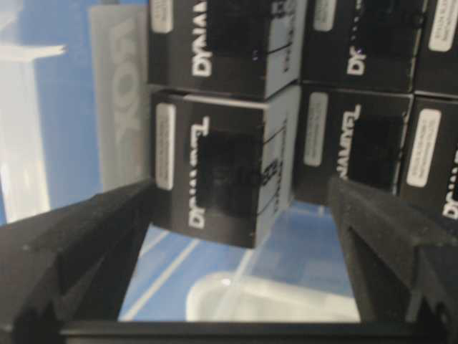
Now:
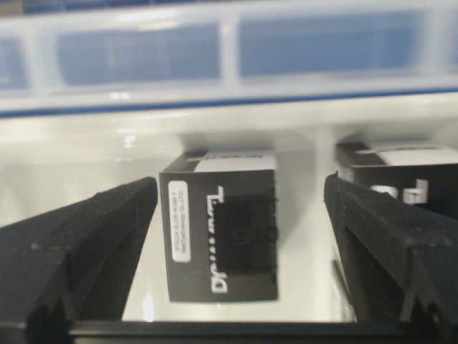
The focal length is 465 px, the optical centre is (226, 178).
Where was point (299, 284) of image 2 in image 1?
out of view
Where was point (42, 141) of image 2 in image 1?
[295, 306]
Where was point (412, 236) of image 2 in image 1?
on the gripper
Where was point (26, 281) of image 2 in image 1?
on the gripper
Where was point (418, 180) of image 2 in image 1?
out of view
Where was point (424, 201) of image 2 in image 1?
out of view
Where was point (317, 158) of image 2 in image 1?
out of view
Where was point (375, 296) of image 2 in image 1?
on the gripper
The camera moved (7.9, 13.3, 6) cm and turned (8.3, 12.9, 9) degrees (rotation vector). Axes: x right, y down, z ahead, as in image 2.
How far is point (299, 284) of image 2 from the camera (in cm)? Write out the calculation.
In image 1: out of view, so can't triangulate
Depth ≈ 24.2 cm
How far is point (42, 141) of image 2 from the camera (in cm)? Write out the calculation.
In image 1: (295, 306)
Lens distortion: small
Corrected for the turn = (295, 306) rotated by (-8.3, -12.9, -9) degrees = (216, 375)
Parallax in y = 375 − 141 = 234 px
Pixels from centre = 375 − 178 = 197 px
Depth = (focal length × move down − pixels from centre × move ahead) ÷ parallax = (465 × 13.3 − 197 × 6) ÷ 234 = (6184.5 − 1182) ÷ 234 = 5002.5 ÷ 234 = 21.4 cm
